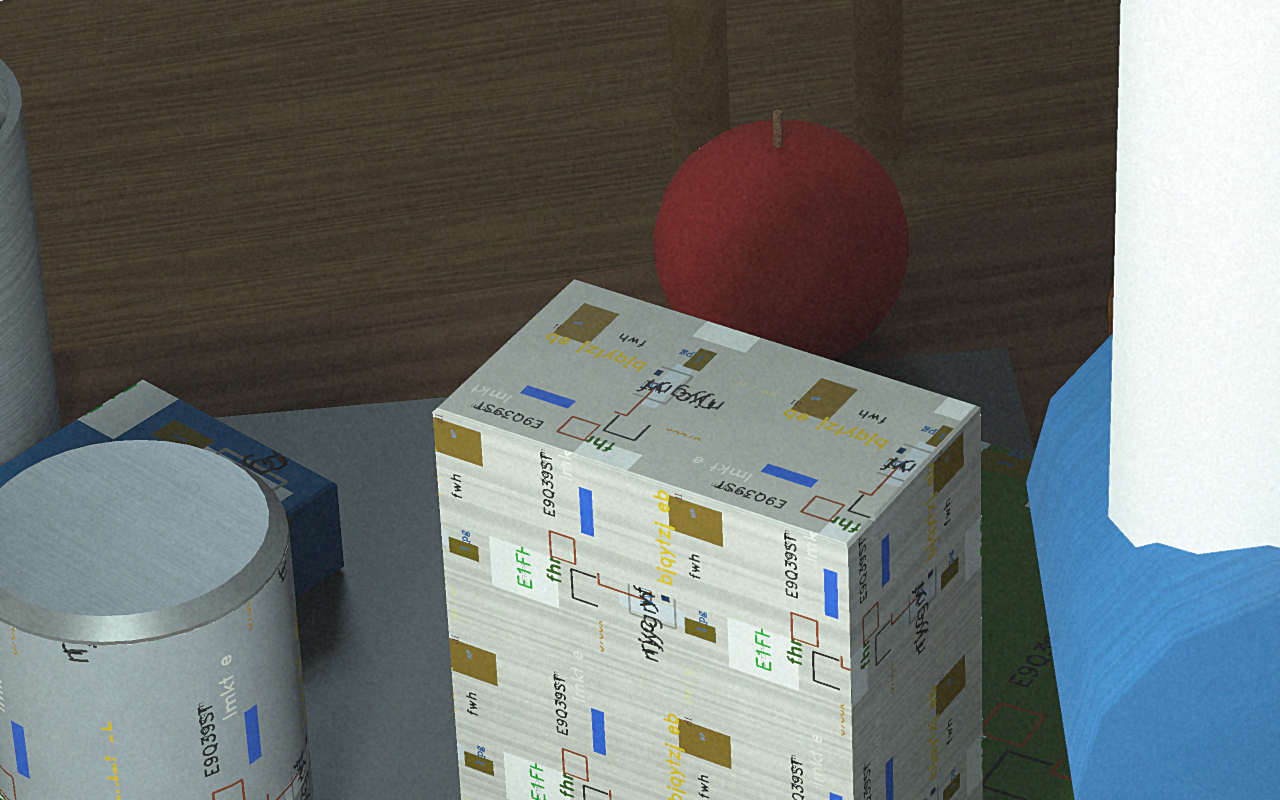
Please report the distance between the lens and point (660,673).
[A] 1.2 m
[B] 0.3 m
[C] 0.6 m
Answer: A
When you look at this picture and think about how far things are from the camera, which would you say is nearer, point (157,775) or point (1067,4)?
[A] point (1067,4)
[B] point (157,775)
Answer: B
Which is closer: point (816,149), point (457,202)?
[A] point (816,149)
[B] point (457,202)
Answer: A
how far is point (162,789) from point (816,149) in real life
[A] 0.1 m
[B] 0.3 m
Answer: B
